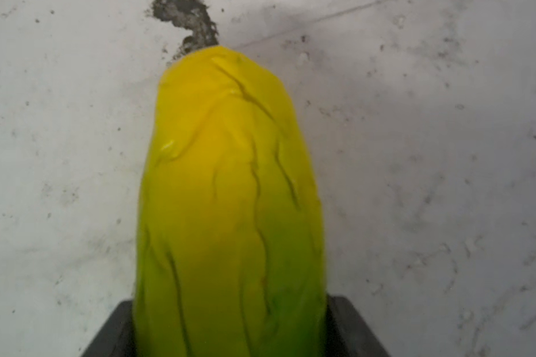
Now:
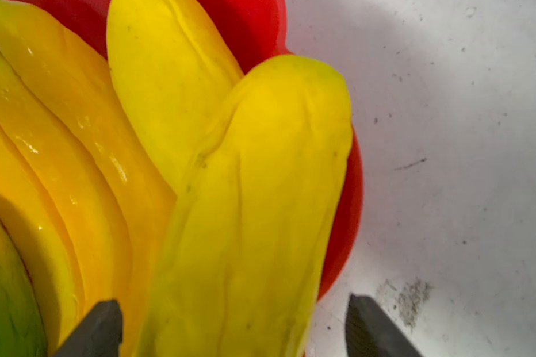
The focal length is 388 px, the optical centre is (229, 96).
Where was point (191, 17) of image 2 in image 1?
out of view
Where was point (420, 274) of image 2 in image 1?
out of view
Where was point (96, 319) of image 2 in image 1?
on the gripper
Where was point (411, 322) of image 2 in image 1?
out of view
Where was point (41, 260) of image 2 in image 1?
out of view
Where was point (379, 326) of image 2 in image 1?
on the gripper
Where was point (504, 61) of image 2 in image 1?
out of view
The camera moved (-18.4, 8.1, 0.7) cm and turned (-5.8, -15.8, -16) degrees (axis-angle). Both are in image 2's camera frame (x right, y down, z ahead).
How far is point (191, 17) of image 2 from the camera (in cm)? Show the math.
Match in image 1: out of view, so can't triangulate
Estimated depth ≈ 16.5 cm
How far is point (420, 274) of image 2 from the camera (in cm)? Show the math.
Match in image 1: out of view, so can't triangulate
Estimated depth ≈ 15.7 cm
